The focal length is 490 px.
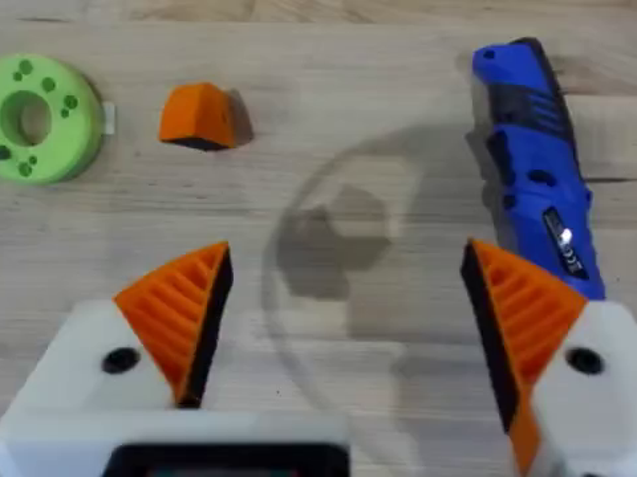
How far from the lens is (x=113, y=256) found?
367mm

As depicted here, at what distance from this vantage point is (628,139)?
324mm

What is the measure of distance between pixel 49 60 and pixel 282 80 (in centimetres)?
15.7

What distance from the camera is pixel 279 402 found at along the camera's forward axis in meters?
0.368

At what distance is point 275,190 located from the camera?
350mm

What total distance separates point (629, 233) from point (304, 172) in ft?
0.763

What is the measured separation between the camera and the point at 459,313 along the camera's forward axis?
34.8 centimetres

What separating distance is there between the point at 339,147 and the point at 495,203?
0.385 feet

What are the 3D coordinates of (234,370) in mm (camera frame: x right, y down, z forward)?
(-63, 99, 368)

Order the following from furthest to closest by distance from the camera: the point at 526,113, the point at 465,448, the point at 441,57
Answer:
the point at 465,448 → the point at 441,57 → the point at 526,113

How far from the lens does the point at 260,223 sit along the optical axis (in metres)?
0.354

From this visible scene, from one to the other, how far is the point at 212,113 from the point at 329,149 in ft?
0.279

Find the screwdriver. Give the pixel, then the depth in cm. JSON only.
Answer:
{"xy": [534, 151], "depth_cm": 29.5}

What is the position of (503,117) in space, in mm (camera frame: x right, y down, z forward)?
(117, -77, 301)

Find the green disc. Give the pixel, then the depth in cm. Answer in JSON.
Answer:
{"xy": [29, 115], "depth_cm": 35.9}

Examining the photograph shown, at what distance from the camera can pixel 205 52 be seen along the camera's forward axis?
345 mm

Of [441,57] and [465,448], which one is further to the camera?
[465,448]

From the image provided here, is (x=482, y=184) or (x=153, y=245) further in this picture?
(x=153, y=245)

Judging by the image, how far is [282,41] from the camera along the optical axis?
339mm
